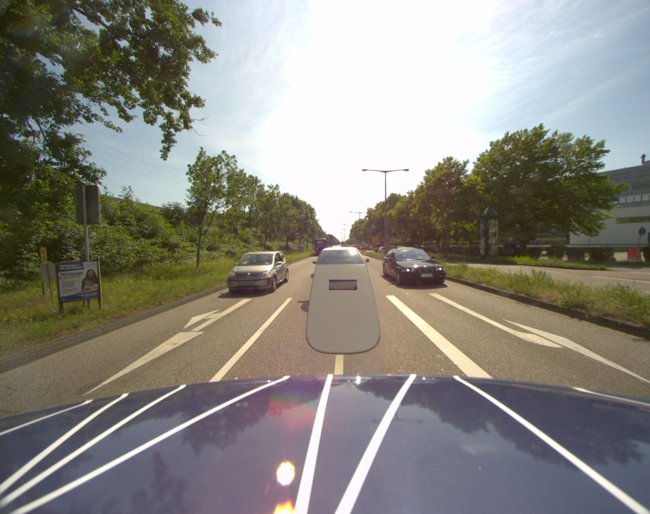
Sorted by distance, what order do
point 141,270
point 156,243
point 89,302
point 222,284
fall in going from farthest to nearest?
point 156,243
point 141,270
point 222,284
point 89,302

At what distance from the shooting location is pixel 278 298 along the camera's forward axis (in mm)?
8529

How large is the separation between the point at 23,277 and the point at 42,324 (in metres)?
6.65

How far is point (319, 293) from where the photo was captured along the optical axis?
251 inches

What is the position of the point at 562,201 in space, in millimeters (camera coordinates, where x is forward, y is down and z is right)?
(24808, -5789, 24699)

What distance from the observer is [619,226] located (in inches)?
2413

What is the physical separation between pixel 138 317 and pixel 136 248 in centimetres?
1269

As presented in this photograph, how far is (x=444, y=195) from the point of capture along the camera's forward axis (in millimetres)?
28963

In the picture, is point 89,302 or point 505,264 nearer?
point 89,302

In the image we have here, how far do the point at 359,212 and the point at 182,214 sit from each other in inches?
1734

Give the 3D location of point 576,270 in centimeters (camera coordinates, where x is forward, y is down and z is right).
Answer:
(1624, 91, 1709)

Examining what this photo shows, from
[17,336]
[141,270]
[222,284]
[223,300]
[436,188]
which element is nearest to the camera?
[17,336]

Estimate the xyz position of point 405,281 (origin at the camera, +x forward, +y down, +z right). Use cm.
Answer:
(927, 93, 305)

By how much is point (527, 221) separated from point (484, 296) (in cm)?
2674

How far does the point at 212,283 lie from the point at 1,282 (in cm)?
665

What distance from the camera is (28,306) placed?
6.84 m

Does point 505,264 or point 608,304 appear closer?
point 608,304

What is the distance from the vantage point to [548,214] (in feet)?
83.4

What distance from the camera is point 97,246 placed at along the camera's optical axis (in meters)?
12.4

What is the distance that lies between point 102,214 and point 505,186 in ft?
128

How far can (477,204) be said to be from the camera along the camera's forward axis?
27.6 m

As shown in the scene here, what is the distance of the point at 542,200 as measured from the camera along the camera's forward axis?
2673 centimetres

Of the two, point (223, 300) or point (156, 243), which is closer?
point (223, 300)
